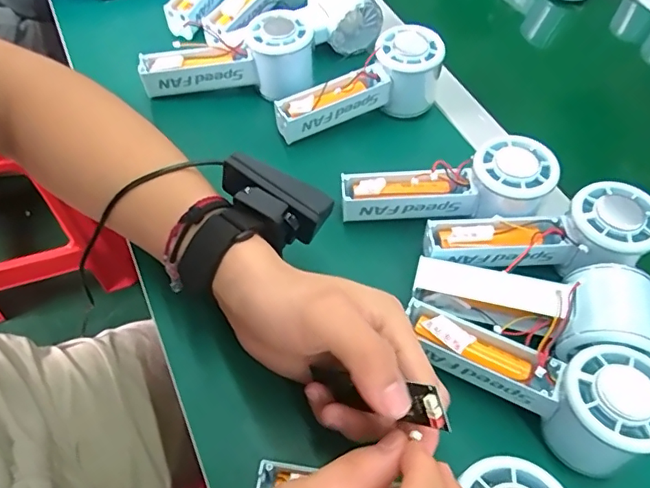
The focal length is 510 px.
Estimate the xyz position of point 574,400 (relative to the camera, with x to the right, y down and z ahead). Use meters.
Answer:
(0.130, 0.081, 0.270)

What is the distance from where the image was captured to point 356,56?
0.504m

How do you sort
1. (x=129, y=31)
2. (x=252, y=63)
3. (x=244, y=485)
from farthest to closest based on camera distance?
(x=129, y=31), (x=252, y=63), (x=244, y=485)

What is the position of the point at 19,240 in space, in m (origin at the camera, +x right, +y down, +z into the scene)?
(-0.767, -0.010, 1.276)

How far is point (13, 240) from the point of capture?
1.259 meters

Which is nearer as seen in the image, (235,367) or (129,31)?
(235,367)

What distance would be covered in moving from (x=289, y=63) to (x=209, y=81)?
7.3cm

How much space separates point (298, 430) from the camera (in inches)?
11.95

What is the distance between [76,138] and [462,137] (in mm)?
316

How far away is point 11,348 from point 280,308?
0.396 metres

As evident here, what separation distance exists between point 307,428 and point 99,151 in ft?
0.745

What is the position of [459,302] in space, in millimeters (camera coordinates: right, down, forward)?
(88, 39, 338)

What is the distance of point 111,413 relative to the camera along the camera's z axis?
0.474 m

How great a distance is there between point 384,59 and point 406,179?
0.392 ft

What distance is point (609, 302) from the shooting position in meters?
0.349

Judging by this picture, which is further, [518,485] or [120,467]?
[120,467]

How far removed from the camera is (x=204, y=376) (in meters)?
0.319

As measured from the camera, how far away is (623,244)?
33.1 centimetres

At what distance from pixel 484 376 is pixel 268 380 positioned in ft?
0.427

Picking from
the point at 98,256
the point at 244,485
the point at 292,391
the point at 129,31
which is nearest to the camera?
the point at 244,485

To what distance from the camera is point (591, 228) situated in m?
0.337

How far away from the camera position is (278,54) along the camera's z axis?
1.417 ft

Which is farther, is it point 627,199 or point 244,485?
point 627,199
